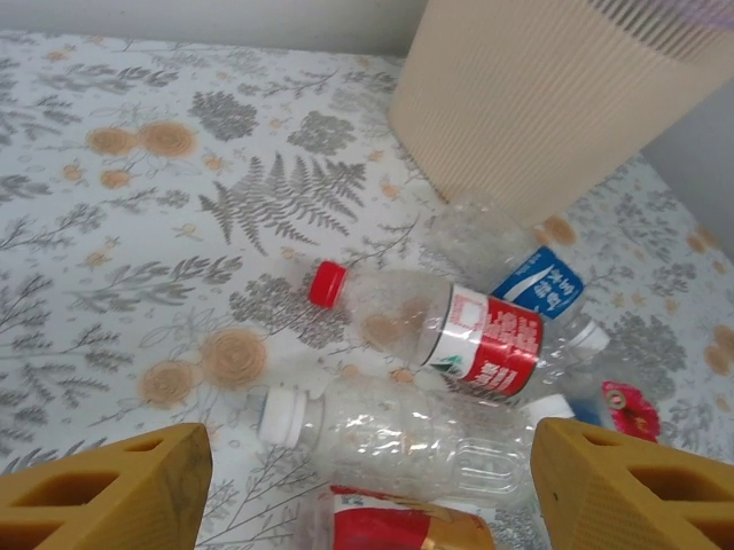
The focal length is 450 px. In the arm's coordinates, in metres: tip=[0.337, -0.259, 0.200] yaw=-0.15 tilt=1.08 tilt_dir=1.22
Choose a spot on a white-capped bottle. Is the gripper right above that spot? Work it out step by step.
White-capped bottle: pixel (383, 435)
Where the gripper would land: (252, 529)
Error right in the picture ≈ 0.057 m
Error up in the picture ≈ 0.040 m
Picture right, in the arm's axes = (cos(yaw), sin(yaw)) = (cos(-0.15), sin(-0.15)) = (0.989, -0.149)
Picture up, in the arm's axes = (-sin(yaw), cos(yaw)) = (0.149, 0.989)
Move = error right · picture right + error up · picture up = 0.057 · (0.989, -0.149) + 0.040 · (0.149, 0.989) = (0.062, 0.031) m
New position = tip + move = (0.337, -0.259) + (0.062, 0.031) = (0.399, -0.228) m
Distance to move = √(0.062² + 0.031²) = 0.069 m
Lined up (within 0.02 m)? 0.069 ≥ 0.02, so no
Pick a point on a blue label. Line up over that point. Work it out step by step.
Blue label: pixel (544, 285)
Where the gripper would land: (252, 529)
Error right in the picture ≈ 0.188 m
Error up in the picture ≈ 0.161 m
Picture right, in the arm's axes = (cos(yaw), sin(yaw)) = (cos(-0.15), sin(-0.15)) = (0.989, -0.149)
Picture up, in the arm's axes = (-sin(yaw), cos(yaw)) = (0.149, 0.989)
Move = error right · picture right + error up · picture up = 0.188 · (0.989, -0.149) + 0.161 · (0.149, 0.989) = (0.210, 0.131) m
New position = tip + move = (0.337, -0.259) + (0.210, 0.131) = (0.547, -0.128) m
Distance to move = √(0.210² + 0.131²) = 0.248 m
Lined up to begin with (within 0.02 m)? 0.248 ≥ 0.02, so no
